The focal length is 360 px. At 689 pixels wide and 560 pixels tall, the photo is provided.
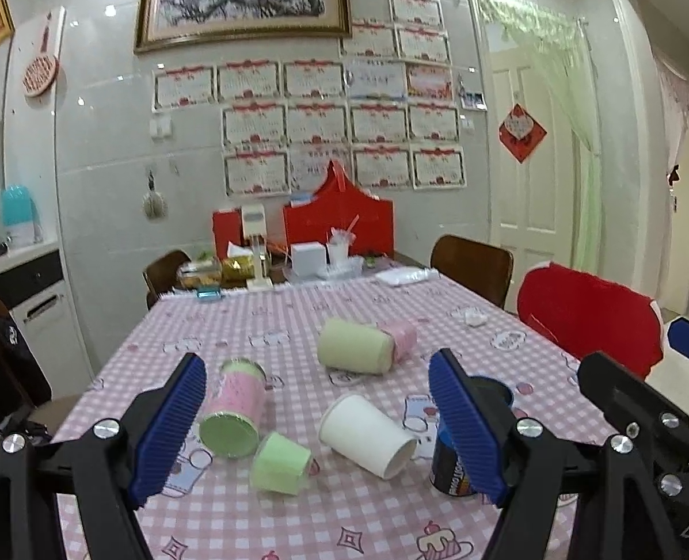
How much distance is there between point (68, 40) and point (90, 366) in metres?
1.649

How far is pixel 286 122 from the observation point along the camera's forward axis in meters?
1.365

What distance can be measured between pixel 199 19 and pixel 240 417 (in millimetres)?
1587

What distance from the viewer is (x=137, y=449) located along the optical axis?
6.6 centimetres

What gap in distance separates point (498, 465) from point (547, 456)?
13mm

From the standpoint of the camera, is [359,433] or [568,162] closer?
[359,433]

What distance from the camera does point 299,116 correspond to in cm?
136.9

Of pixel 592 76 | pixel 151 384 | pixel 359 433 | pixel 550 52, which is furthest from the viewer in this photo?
pixel 592 76

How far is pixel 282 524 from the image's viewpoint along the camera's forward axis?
0.891 feet

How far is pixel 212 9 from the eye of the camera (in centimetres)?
114.0

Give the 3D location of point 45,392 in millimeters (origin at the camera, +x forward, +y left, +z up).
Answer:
(812, 965, -389)

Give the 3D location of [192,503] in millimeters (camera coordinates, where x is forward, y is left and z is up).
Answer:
(283, 147, -229)

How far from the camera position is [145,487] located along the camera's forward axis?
6.3cm

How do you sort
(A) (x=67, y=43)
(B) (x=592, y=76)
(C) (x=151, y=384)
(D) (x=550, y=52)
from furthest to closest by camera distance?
1. (B) (x=592, y=76)
2. (D) (x=550, y=52)
3. (A) (x=67, y=43)
4. (C) (x=151, y=384)

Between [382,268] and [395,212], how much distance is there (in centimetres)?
49.5

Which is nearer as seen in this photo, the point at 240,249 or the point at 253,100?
the point at 240,249

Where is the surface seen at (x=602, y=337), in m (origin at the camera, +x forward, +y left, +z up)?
(0.630, -0.578, -0.134)

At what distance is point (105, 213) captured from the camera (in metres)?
1.282

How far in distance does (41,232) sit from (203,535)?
1645mm

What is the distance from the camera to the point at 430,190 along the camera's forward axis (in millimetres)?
1572

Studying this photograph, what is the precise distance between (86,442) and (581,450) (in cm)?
12.4

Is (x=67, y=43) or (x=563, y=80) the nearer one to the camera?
(x=67, y=43)

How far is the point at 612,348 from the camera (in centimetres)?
59.6
